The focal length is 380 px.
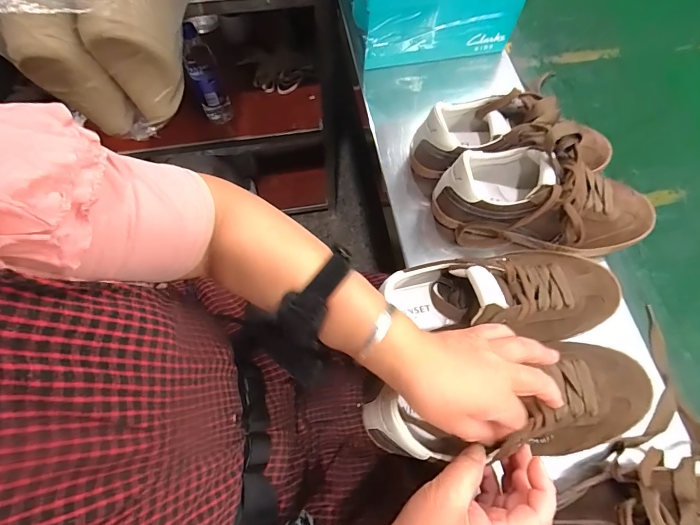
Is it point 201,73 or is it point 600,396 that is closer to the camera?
point 600,396

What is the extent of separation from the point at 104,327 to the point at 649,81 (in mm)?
796

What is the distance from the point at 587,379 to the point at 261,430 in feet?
0.973

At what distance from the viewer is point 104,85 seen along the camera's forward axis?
0.508 metres

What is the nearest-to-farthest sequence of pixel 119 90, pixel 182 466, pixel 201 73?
pixel 182 466
pixel 119 90
pixel 201 73

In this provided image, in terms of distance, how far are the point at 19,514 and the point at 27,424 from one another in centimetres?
3.9

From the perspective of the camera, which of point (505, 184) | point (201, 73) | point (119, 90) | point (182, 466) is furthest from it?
point (201, 73)

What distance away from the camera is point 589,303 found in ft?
1.210

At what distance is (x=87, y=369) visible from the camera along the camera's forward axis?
19.5 centimetres

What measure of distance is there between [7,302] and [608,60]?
812mm

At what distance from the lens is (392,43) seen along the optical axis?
0.526 metres

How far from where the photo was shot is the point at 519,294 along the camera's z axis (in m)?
0.345

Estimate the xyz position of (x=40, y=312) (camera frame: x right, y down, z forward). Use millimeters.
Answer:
(-149, 24, 181)

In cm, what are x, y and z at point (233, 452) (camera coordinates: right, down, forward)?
(-9.3, 15.1, 29.9)

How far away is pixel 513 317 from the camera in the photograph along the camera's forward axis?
32.9 centimetres

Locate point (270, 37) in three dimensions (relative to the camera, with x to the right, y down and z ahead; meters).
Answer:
(-0.218, -0.614, 1.023)

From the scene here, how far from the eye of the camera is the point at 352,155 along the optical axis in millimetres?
1265

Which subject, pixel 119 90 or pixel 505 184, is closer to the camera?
pixel 505 184

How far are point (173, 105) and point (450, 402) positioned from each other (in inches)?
22.21

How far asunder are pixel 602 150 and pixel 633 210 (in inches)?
3.53

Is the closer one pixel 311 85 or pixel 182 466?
pixel 182 466

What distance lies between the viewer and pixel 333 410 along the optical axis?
0.484m

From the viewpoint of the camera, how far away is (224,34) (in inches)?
41.02
